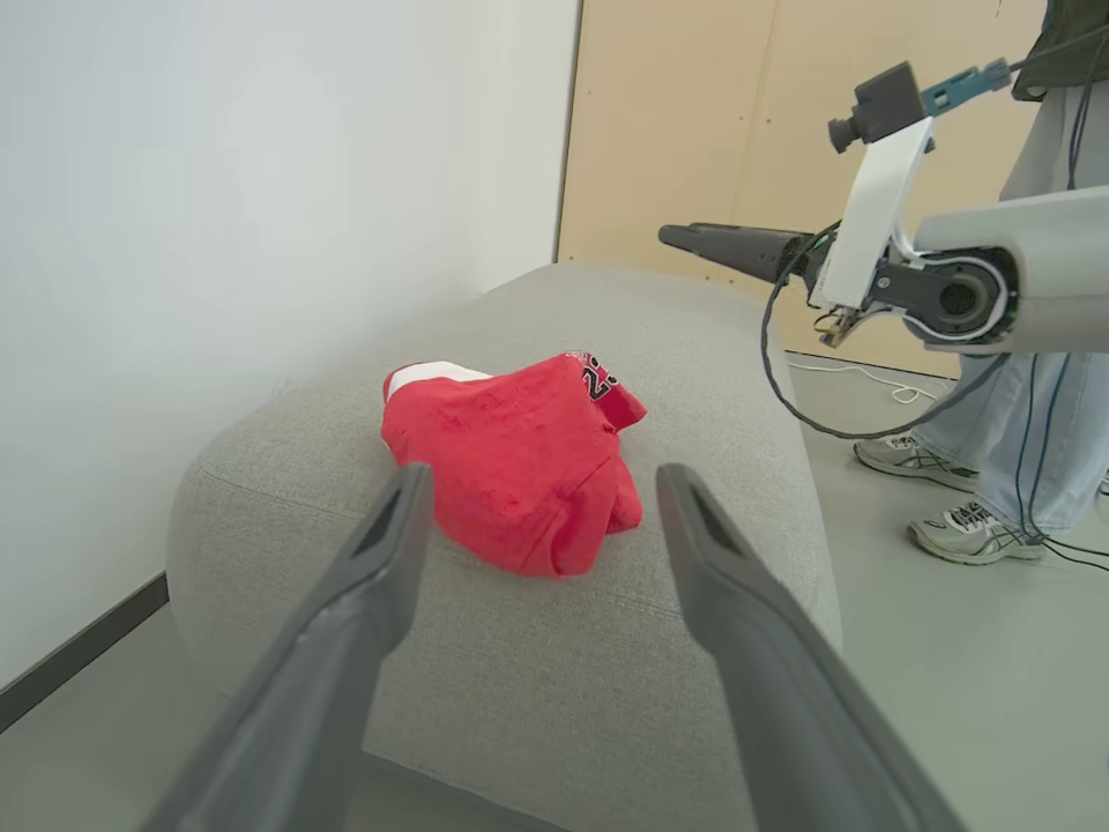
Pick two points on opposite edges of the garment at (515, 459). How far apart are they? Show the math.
Physical size ≈ 13.6 cm
Endpoints: (510, 373), (524, 575)
Size in pixels = √((524 − 510)² + (575 − 373)²) = 202 px
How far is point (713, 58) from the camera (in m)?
1.62
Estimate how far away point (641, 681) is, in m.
0.36
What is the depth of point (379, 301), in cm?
105.0
